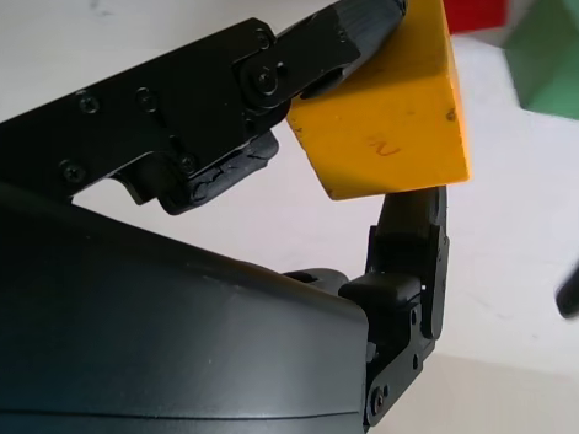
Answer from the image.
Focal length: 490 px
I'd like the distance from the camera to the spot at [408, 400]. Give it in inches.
Estimated at 21.0 inches.
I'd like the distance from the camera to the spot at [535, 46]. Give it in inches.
Estimated at 8.0 inches.
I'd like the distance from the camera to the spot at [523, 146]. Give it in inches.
Estimated at 11.5 inches.
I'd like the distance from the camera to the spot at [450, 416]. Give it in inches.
Estimated at 21.1 inches.
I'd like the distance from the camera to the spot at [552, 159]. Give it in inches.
Estimated at 11.7 inches.
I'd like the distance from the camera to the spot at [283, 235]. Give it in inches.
Estimated at 15.5 inches.
